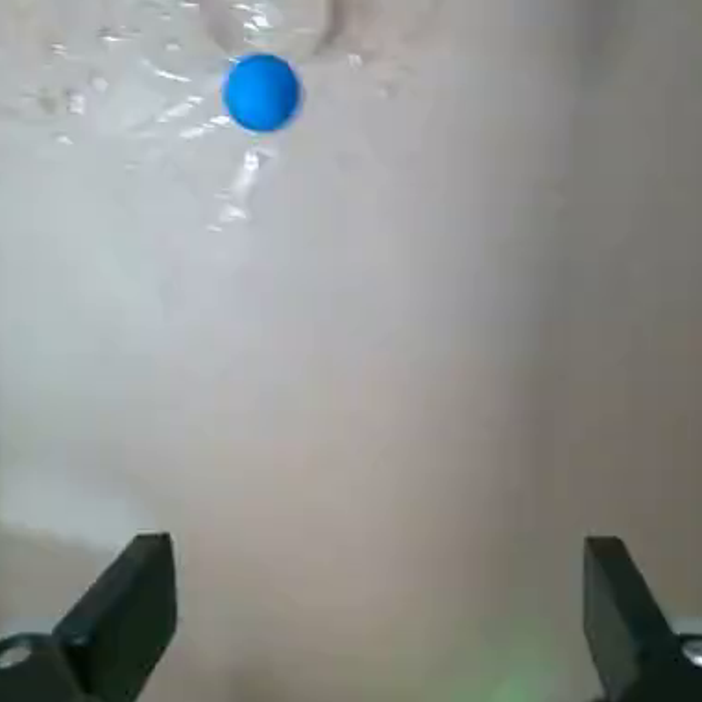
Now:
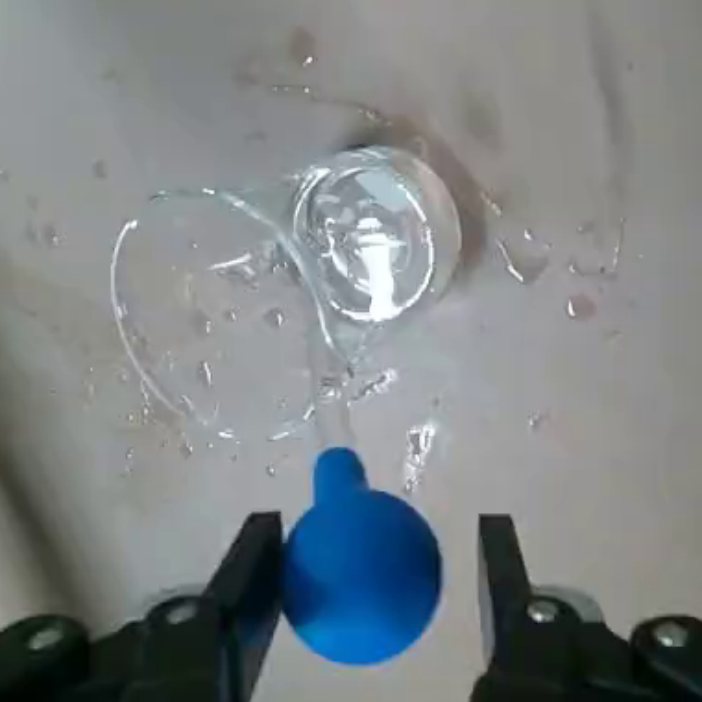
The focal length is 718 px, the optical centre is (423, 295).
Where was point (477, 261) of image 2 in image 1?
[331, 40]
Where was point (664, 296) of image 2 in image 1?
[437, 91]
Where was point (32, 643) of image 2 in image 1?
on the gripper
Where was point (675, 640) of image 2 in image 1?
on the gripper
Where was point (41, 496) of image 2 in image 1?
out of view
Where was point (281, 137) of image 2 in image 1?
out of view
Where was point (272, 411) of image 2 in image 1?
[147, 116]
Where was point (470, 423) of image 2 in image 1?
[295, 152]
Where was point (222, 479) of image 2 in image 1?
[86, 165]
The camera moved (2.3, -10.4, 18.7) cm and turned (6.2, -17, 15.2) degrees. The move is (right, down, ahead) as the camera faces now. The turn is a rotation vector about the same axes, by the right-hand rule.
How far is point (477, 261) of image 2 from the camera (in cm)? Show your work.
In image 1: (331, 40)
Lens distortion: small
Without the rotation = (331, 40) rotated by (-6.2, 17, -15.2) degrees = (491, 129)
Disparity in y = 129 - 261 = -132 px
Pixels from centre = 129 - 295 = -166 px
Depth = (focal length · move down - pixels from centre · move ahead) / disparity = (718 · (-10.4) - (-166) · 18.7) / (-132) = (-7467.2 - (-3104.2)) / (-132) = -4363 / (-132) = 33.1 cm
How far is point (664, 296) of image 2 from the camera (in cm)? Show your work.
In image 1: (437, 91)
Lens distortion: small
Without the rotation = (437, 91) rotated by (-6.2, 17, -15.2) degrees = (606, 141)
Disparity in y = 141 - 296 = -155 px
Pixels from centre = 141 - 295 = -154 px
Depth = (focal length · move down - pixels from centre · move ahead) / disparity = (718 · (-10.4) - (-154) · 18.7) / (-155) = (-7467.2 - (-2879.8)) / (-155) = -4587.4 / (-155) = 29.6 cm
